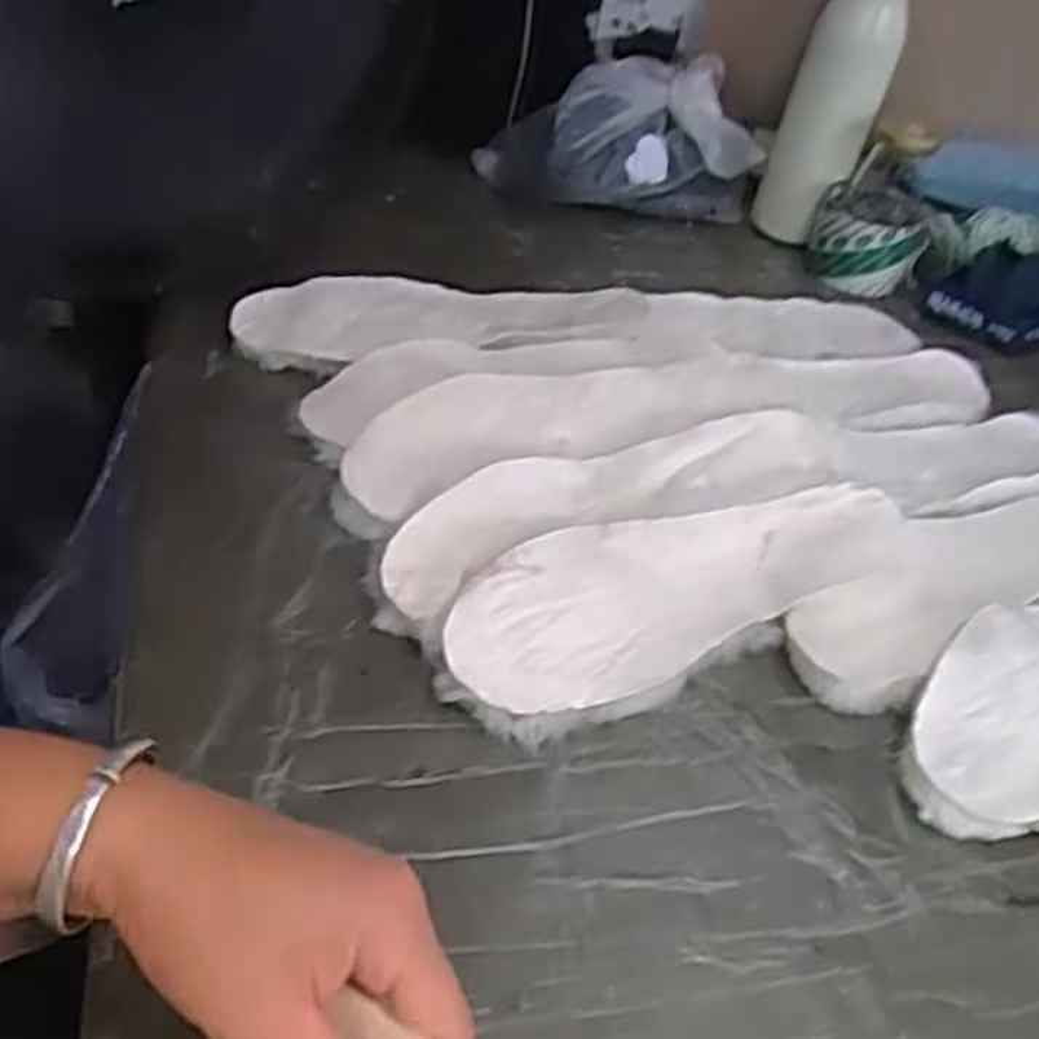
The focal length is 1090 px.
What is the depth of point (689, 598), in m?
0.550
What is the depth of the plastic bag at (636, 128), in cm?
91.2
